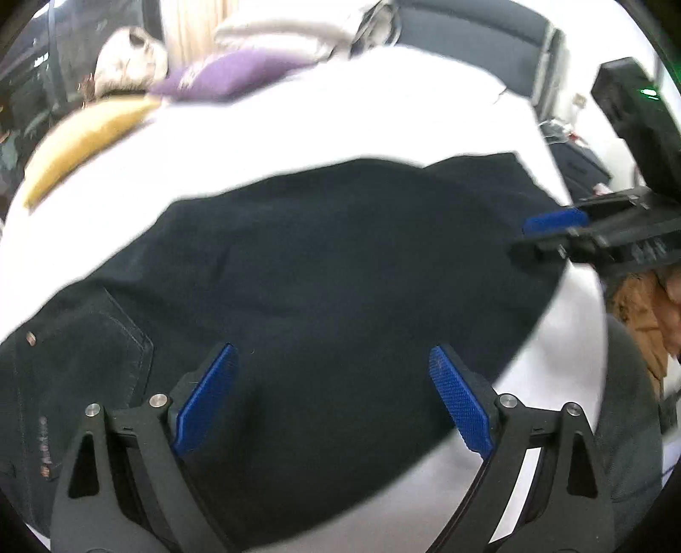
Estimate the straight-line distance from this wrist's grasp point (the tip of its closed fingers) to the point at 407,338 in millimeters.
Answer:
57

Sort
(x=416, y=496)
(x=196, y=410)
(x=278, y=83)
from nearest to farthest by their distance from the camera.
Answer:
(x=196, y=410) < (x=416, y=496) < (x=278, y=83)

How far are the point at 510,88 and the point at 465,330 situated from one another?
1.638 meters

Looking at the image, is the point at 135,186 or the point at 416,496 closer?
the point at 416,496

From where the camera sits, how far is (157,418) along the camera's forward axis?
0.056m

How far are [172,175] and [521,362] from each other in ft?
1.579

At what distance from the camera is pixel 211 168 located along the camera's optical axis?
0.322m

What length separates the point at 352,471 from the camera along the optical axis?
116 millimetres

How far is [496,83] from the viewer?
3.018ft

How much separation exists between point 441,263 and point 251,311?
14.4 centimetres

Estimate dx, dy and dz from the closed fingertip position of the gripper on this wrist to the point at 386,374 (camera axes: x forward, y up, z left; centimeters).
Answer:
(1.9, -2.2, -3.0)

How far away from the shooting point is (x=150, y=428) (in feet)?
0.167

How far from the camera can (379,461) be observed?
0.396 ft

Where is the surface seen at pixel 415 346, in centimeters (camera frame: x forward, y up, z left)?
(16.1, -4.3, -5.1)

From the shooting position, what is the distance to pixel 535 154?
18.81 inches

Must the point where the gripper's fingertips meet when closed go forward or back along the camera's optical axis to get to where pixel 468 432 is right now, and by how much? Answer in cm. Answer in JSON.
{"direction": "back", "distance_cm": 6.0}

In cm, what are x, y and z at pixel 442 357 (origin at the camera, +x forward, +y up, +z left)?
(10.5, -3.4, -4.6)

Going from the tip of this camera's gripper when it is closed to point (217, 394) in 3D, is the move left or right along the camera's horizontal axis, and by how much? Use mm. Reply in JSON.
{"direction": "left", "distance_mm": 47}

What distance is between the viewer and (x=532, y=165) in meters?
0.414

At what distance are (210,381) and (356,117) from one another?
528 millimetres

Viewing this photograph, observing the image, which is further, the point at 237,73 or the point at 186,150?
the point at 237,73

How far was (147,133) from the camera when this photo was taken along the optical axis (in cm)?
47.8

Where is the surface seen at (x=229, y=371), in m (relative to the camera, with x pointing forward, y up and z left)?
(0.105, -0.041, 0.047)

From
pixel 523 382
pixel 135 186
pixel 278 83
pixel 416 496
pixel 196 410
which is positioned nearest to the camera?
pixel 196 410

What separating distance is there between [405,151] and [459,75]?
42.43 inches

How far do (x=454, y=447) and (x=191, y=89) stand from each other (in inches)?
39.45

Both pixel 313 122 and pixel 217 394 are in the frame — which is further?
pixel 313 122
